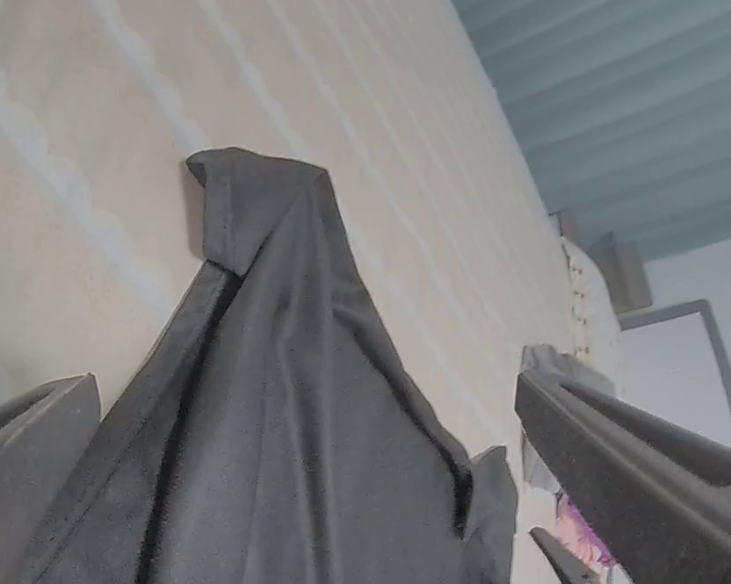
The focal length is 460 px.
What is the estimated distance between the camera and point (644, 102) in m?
1.345

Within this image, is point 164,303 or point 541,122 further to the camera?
point 541,122

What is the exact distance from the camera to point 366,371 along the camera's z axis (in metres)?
0.311

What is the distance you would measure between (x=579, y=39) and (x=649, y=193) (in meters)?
0.695

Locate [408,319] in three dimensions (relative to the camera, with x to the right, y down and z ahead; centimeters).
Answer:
(3.6, 2.3, 39.2)

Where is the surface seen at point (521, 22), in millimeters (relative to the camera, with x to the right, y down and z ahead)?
(524, -822, 1247)

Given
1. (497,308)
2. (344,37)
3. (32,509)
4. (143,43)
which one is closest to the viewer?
(32,509)

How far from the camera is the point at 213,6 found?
0.772ft

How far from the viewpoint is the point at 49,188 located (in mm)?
147

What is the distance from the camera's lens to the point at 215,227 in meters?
0.197

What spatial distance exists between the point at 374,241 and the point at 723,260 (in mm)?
1887

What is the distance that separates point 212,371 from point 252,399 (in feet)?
0.092

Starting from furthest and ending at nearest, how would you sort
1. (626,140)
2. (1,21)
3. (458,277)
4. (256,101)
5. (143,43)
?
(626,140) → (458,277) → (256,101) → (143,43) → (1,21)

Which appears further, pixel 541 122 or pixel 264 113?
pixel 541 122

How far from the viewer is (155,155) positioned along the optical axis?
0.192 meters

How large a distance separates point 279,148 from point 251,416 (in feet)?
0.533

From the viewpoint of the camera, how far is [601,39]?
1.225 meters

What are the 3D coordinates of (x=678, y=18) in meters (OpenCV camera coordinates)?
(1.023, -0.776, 1.111)

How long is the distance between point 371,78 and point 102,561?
1.414ft

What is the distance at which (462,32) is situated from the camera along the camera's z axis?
97.8 cm

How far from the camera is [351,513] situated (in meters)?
0.275

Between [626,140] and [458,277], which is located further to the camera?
[626,140]

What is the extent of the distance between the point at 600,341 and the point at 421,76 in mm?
975
